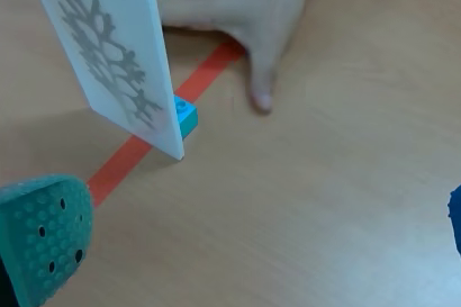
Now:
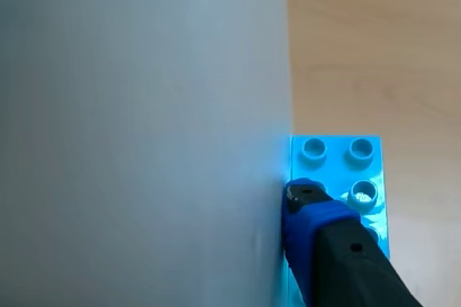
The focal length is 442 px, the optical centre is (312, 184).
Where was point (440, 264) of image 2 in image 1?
out of view
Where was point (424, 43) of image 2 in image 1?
out of view
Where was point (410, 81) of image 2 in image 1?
out of view
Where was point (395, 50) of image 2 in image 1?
out of view
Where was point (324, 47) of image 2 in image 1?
out of view
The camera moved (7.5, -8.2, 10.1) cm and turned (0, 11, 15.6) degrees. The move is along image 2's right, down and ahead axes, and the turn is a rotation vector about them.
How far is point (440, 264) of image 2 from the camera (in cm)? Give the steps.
Same point in image 1: out of view, so can't triangulate
Estimated depth ≈ 29.2 cm
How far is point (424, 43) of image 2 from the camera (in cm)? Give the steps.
Same point in image 1: out of view, so can't triangulate
Estimated depth ≈ 39.9 cm
